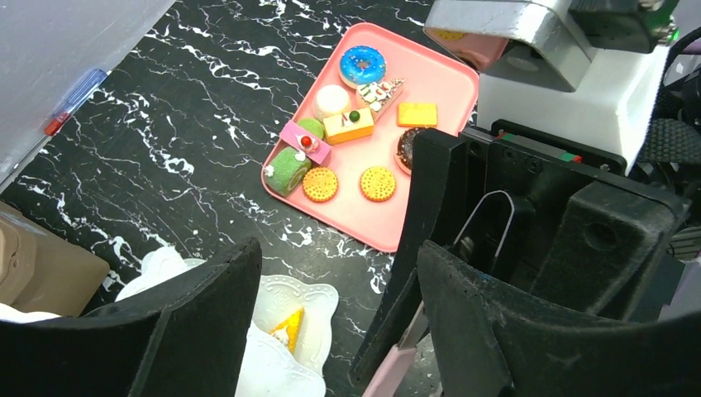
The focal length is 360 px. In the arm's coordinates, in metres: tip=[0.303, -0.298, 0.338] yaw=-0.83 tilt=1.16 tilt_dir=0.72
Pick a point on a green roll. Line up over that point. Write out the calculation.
Green roll: at (285, 169)
Spot straight below the gripper: (330, 283)
Error right in the image ≈ -0.058 m
Error up in the image ≈ 0.137 m
Image right, in the arm's axes = (cos(yaw), sin(yaw)) = (cos(-0.83), sin(-0.83)) = (0.675, -0.738)
Image up, in the arm's axes = (-sin(yaw), cos(yaw)) = (0.738, 0.675)
Move = error right * image right + error up * image up = -0.058 * (0.675, -0.738) + 0.137 * (0.738, 0.675) = (0.062, 0.135) m
Goal = tip + move = (0.303, -0.298) + (0.062, 0.135) = (0.365, -0.163) m
Distance to move = sqrt(0.062^2 + 0.135^2) = 0.149 m
Lined up before the move (within 0.02 m)? 0.149 >= 0.02, so no
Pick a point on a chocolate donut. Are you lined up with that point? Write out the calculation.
Chocolate donut: at (402, 144)
Spot straight below the gripper: (330, 283)
Error right in the image ≈ 0.094 m
Error up in the image ≈ 0.181 m
Image right, in the arm's axes = (cos(yaw), sin(yaw)) = (cos(-0.83), sin(-0.83)) = (0.675, -0.738)
Image up, in the arm's axes = (-sin(yaw), cos(yaw)) = (0.738, 0.675)
Move = error right * image right + error up * image up = 0.094 * (0.675, -0.738) + 0.181 * (0.738, 0.675) = (0.197, 0.053) m
Goal = tip + move = (0.303, -0.298) + (0.197, 0.053) = (0.500, -0.245) m
Distance to move = sqrt(0.197^2 + 0.053^2) = 0.204 m
Lined up (within 0.02 m)? 0.204 >= 0.02, so no
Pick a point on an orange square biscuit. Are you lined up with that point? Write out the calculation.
Orange square biscuit: at (417, 115)
Spot straight below the gripper: (330, 283)
Error right in the image ≈ 0.121 m
Error up in the image ≈ 0.234 m
Image right, in the arm's axes = (cos(yaw), sin(yaw)) = (cos(-0.83), sin(-0.83)) = (0.675, -0.738)
Image up, in the arm's axes = (-sin(yaw), cos(yaw)) = (0.738, 0.675)
Move = error right * image right + error up * image up = 0.121 * (0.675, -0.738) + 0.234 * (0.738, 0.675) = (0.254, 0.069) m
Goal = tip + move = (0.303, -0.298) + (0.254, 0.069) = (0.557, -0.229) m
Distance to move = sqrt(0.254^2 + 0.069^2) = 0.263 m
Lined up (within 0.02 m)? 0.263 >= 0.02, so no
